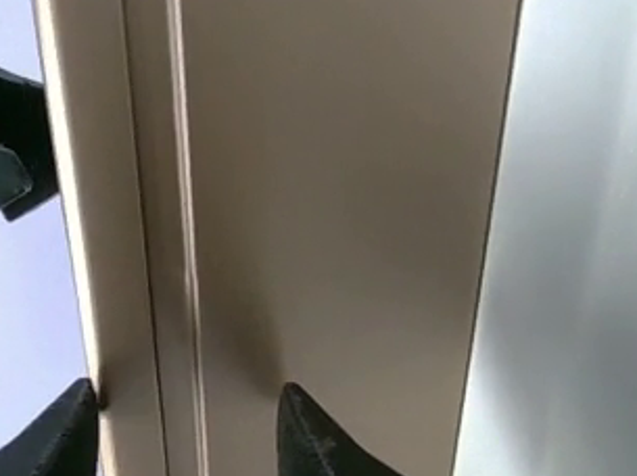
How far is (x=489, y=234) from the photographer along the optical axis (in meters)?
0.144

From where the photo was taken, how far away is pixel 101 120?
116 mm

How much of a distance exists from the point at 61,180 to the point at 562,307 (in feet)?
0.252

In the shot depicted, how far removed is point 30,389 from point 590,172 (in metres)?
0.799

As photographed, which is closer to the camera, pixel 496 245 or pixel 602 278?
pixel 602 278

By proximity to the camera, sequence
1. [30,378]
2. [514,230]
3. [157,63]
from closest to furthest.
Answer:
1. [157,63]
2. [514,230]
3. [30,378]

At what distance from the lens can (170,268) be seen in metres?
0.130

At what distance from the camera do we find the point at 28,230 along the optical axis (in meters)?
0.751

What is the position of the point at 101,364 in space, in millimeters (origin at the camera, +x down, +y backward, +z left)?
(21, -135, 37)

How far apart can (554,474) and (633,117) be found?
0.057 meters

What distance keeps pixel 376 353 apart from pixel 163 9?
0.234 ft

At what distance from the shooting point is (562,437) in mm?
128

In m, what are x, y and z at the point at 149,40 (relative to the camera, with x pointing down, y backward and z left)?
(-0.027, -0.113, 0.023)

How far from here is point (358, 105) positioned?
0.126m

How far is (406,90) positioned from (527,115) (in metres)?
0.019

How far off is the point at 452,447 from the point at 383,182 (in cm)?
6.2

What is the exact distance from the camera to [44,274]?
2.535 feet

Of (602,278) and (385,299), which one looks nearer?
(602,278)

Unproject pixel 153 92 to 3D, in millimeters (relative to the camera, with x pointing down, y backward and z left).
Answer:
(-21, -117, 24)

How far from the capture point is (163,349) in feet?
0.448

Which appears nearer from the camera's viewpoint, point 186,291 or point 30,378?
point 186,291

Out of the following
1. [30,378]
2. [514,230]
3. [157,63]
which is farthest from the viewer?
[30,378]

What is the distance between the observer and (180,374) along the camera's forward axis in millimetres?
140
